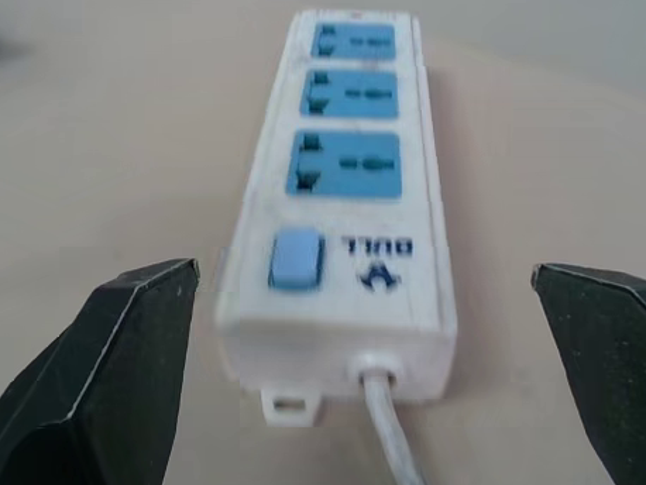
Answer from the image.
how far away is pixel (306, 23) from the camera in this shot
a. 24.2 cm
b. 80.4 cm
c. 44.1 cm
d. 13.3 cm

a. 24.2 cm

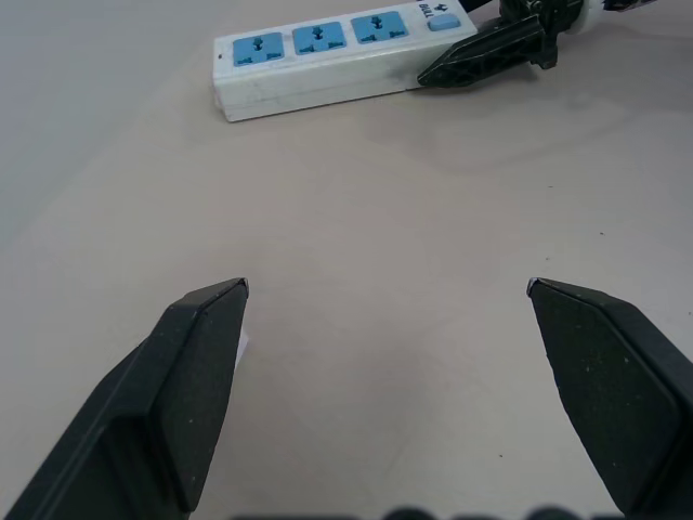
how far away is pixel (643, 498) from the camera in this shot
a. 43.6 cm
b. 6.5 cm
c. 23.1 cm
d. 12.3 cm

b. 6.5 cm

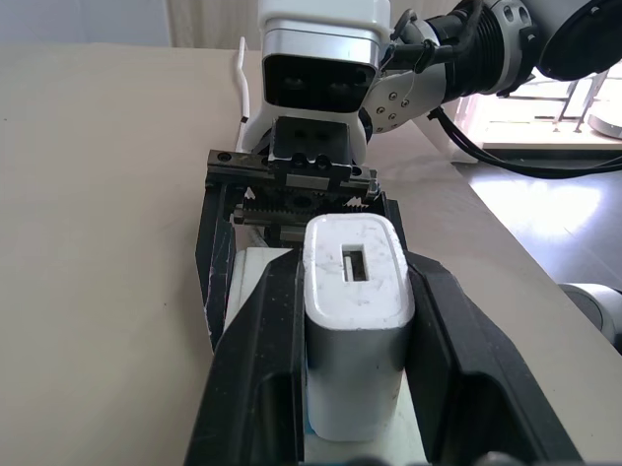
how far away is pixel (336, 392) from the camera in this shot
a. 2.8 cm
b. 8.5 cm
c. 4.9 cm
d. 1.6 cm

b. 8.5 cm

